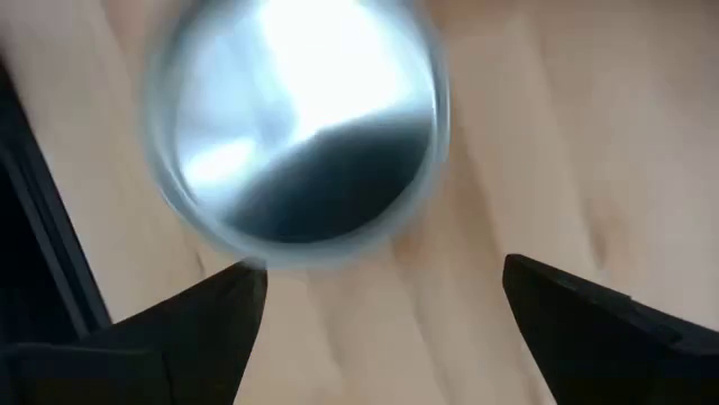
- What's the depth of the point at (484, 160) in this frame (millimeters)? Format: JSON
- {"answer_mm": 167}
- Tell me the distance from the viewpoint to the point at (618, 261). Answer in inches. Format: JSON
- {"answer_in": 6.6}
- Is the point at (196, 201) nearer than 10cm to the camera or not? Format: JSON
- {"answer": false}
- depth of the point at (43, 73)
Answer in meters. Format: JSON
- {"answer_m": 0.173}
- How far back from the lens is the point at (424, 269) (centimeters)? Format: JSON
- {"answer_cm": 17.2}
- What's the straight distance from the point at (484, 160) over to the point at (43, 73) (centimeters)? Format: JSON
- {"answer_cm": 21.4}
